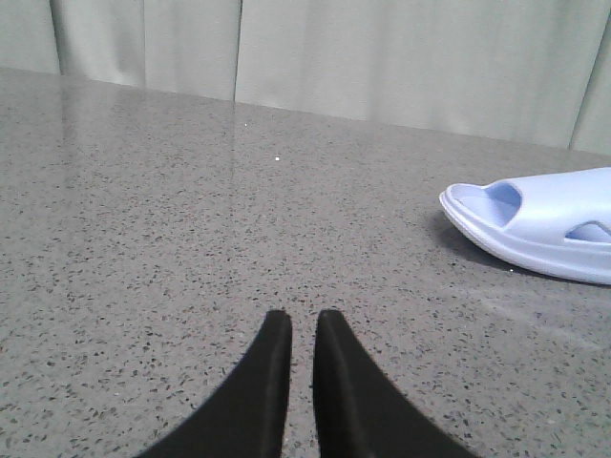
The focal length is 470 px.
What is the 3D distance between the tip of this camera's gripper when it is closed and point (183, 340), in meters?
0.123

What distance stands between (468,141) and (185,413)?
0.508 m

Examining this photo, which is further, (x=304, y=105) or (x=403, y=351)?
(x=304, y=105)

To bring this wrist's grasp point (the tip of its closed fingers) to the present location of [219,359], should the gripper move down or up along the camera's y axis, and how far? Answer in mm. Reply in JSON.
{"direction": "down", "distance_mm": 34}

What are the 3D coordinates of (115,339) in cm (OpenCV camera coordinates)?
(-8.7, 5.9, 21.7)

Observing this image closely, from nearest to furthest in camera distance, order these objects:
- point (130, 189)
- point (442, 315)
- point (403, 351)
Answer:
point (403, 351) < point (442, 315) < point (130, 189)

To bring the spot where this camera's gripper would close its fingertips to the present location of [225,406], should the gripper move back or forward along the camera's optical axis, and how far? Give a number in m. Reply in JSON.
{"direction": "back", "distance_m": 0.044}

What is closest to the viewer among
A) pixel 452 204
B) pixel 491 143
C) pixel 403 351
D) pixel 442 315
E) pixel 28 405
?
pixel 28 405

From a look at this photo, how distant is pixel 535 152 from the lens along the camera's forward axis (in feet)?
1.923

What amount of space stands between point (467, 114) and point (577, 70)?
0.134 m

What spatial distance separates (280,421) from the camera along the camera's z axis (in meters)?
0.072

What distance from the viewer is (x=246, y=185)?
389 millimetres

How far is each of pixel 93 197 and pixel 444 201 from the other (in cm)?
25.0

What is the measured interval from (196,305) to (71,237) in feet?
0.338

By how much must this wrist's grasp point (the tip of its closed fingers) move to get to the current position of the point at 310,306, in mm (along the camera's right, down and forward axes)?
(3, 19, 138)

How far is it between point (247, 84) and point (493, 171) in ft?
1.073

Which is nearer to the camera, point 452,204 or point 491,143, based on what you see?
point 452,204

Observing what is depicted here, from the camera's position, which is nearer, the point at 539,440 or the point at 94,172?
the point at 539,440

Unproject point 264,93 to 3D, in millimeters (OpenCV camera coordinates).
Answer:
(-55, -156, 626)

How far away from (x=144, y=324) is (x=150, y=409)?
51mm

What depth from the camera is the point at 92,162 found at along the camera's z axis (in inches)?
15.54

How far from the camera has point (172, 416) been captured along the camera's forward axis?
18.4cm

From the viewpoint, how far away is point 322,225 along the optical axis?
34.1cm

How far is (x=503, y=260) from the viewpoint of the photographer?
1.071ft

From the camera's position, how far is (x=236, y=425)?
0.068 meters

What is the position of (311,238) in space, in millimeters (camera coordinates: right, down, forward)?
(4, 19, 324)

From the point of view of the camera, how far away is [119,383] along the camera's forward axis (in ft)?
0.640
